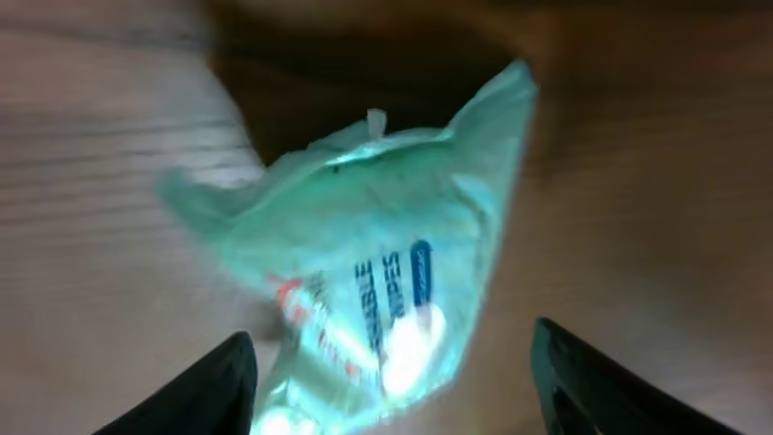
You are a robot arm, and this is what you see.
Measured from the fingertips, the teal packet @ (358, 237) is 34mm away.
